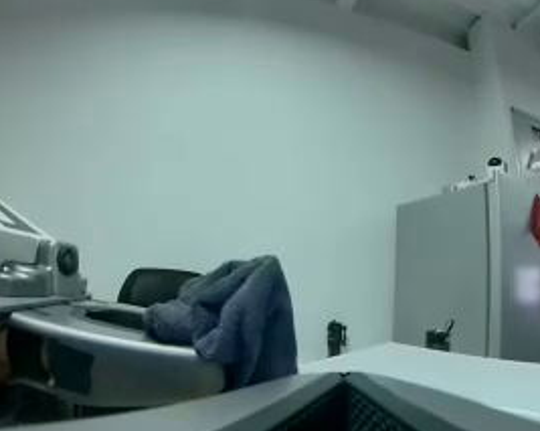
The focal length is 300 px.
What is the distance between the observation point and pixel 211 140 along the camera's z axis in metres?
1.382

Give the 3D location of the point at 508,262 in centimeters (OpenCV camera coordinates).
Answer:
(72.1, 14.5, 73.9)

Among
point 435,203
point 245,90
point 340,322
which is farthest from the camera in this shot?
point 245,90

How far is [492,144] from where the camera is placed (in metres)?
1.414

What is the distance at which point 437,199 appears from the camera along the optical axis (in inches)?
40.94

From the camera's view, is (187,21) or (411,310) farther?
(187,21)

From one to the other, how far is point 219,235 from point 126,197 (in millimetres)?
434

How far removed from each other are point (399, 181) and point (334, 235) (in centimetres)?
45.1

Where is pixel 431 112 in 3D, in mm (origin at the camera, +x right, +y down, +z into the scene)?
(895, -605, 1518)

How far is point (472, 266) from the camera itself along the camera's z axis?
2.758 ft

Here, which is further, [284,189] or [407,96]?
[407,96]

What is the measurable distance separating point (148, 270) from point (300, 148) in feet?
2.734

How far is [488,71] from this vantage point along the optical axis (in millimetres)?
1453

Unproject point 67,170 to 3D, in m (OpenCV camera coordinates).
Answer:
(-0.908, -0.195, 1.306)

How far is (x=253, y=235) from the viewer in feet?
4.358

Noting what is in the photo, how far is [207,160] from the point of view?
53.79 inches

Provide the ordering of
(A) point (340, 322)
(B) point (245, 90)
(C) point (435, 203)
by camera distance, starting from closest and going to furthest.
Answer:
(C) point (435, 203)
(A) point (340, 322)
(B) point (245, 90)

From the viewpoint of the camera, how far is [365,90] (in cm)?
149.6

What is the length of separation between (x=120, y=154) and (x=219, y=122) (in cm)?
46.0

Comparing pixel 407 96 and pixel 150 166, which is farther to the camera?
pixel 407 96

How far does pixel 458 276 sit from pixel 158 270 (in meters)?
1.122

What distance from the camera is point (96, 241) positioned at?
4.167 feet

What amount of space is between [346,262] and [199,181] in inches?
29.29
